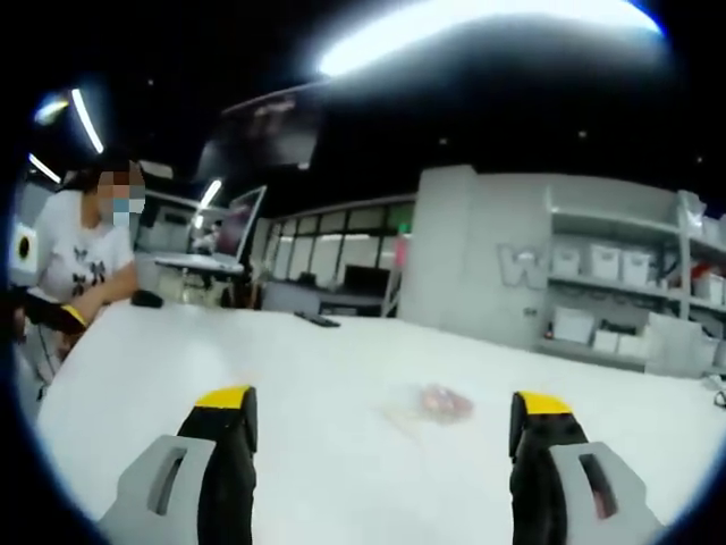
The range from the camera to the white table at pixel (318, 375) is 1.2 feet.
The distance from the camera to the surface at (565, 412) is 0.2 feet.
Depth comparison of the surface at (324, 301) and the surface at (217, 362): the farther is the surface at (324, 301).
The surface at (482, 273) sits 8.4 feet from the camera.
